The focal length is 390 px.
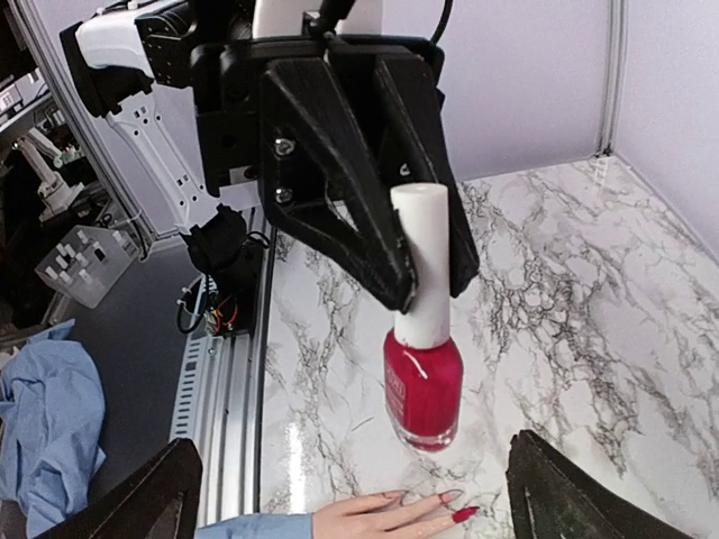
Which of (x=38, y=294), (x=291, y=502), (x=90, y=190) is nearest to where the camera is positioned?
(x=291, y=502)

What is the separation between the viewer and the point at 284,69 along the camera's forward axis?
0.350 ft

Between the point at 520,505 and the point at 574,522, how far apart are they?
2.7cm

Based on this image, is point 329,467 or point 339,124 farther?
point 329,467

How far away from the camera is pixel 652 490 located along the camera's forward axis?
10.47 inches

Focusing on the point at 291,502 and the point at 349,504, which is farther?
the point at 291,502

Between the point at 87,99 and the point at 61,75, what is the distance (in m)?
0.331

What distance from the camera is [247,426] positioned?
43.5 cm

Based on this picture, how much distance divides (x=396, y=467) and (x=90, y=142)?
738mm

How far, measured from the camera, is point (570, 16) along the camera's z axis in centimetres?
53.2

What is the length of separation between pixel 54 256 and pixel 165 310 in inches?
16.78

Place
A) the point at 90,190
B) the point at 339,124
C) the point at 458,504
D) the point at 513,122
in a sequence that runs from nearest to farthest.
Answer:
the point at 339,124 < the point at 458,504 < the point at 513,122 < the point at 90,190

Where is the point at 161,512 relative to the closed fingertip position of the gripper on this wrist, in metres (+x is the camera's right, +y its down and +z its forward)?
(-0.049, 0.011, -0.016)

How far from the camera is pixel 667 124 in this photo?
49.8 centimetres

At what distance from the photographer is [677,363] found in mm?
348

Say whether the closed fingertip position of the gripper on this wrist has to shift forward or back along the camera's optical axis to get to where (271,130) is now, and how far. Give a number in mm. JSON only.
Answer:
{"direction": "forward", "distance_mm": 30}

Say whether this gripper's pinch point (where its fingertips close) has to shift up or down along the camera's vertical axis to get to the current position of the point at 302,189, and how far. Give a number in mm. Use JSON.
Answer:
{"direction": "up", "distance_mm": 80}

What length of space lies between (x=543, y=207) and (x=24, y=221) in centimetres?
373.4

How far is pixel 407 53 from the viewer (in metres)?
0.127

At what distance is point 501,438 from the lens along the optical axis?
359 millimetres

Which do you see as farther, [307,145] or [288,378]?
[288,378]

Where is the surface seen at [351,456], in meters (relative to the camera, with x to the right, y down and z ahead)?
(0.001, 0.205, 0.385)

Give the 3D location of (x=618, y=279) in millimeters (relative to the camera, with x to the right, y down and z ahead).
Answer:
(378, 18, 457)

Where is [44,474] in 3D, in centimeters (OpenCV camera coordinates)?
(-39.8, 27.1, 34.4)

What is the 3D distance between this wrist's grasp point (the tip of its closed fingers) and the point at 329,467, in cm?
33.1

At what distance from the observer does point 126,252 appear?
0.725m

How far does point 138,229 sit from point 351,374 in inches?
22.42
